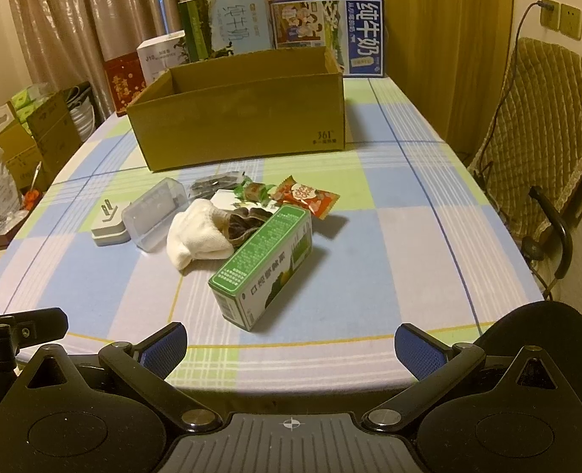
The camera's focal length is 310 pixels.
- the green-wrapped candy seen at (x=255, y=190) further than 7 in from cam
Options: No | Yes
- Yes
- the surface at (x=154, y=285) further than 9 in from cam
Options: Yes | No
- Yes
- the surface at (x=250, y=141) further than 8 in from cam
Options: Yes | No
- Yes
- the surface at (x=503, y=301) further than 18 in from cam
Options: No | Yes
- No
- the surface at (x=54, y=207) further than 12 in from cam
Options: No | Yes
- Yes
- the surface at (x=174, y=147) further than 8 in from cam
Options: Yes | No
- Yes
